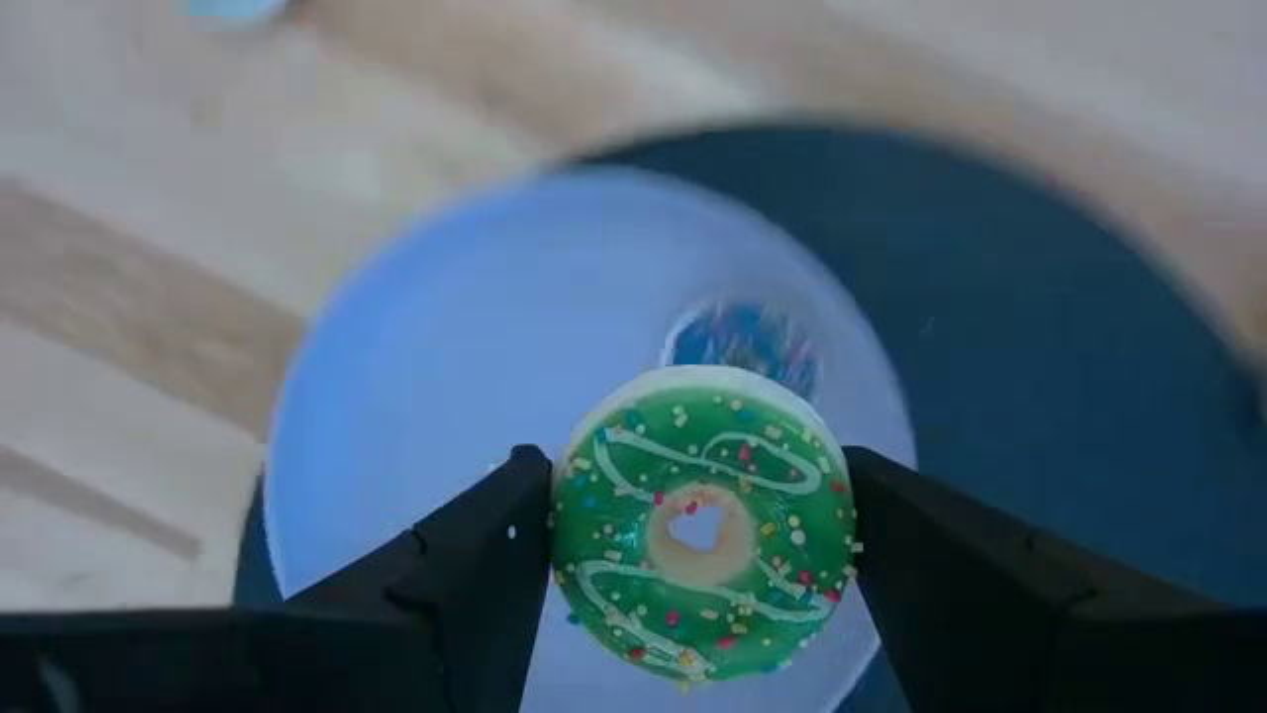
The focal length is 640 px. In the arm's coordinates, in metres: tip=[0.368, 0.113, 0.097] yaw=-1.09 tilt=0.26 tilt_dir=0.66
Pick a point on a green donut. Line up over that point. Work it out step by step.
Green donut: pixel (701, 519)
Spot straight below the gripper: (694, 468)
Error right in the picture: about 0.000 m
Error up in the picture: about 0.000 m
Picture right, in the arm's axes = (cos(yaw), sin(yaw)) = (cos(-1.09), sin(-1.09)) = (0.462, -0.887)
Picture up, in the arm's axes = (-sin(yaw), cos(yaw)) = (0.887, 0.462)
Move = error right * picture right + error up * picture up = 0.000 * (0.462, -0.887) + 0.000 * (0.887, 0.462) = (0.000, 0.000) m
Goal = tip + move = (0.368, 0.113) + (0.000, 0.000) = (0.368, 0.113) m
Length of the move = sqrt(0.000^2 + 0.000^2) = 0.000 m
Already lined up (within 0.02 m)? 0.000 < 0.02, so yes
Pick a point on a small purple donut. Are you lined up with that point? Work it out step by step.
Small purple donut: pixel (747, 341)
Spot straight below the gripper: (694, 468)
Error right in the picture: about 0.020 m
Error up in the picture: about 0.016 m
Picture right, in the arm's axes = (cos(yaw), sin(yaw)) = (cos(-1.09), sin(-1.09)) = (0.462, -0.887)
Picture up, in the arm's axes = (-sin(yaw), cos(yaw)) = (0.887, 0.462)
Move = error right * picture right + error up * picture up = 0.020 * (0.462, -0.887) + 0.016 * (0.887, 0.462) = (0.023, -0.010) m
Goal = tip + move = (0.368, 0.113) + (0.023, -0.010) = (0.391, 0.103) m
Length of the move = sqrt(0.023^2 + (-0.010)^2) = 0.025 m
Lined up (within 0.02 m)? 0.025 >= 0.02, so no
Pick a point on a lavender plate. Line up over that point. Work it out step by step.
Lavender plate: pixel (438, 377)
Spot straight below the gripper: (694, 468)
Error right in the picture: about -0.077 m
Error up in the picture: about 0.003 m
Picture right, in the arm's axes = (cos(yaw), sin(yaw)) = (cos(-1.09), sin(-1.09)) = (0.462, -0.887)
Picture up, in the arm's axes = (-sin(yaw), cos(yaw)) = (0.887, 0.462)
Move = error right * picture right + error up * picture up = -0.077 * (0.462, -0.887) + 0.003 * (0.887, 0.462) = (-0.033, 0.070) m
Goal = tip + move = (0.368, 0.113) + (-0.033, 0.070) = (0.335, 0.183) m
Length of the move = sqrt((-0.033)^2 + 0.070^2) = 0.077 m
Already lined up (within 0.02 m)? 0.077 >= 0.02, so no
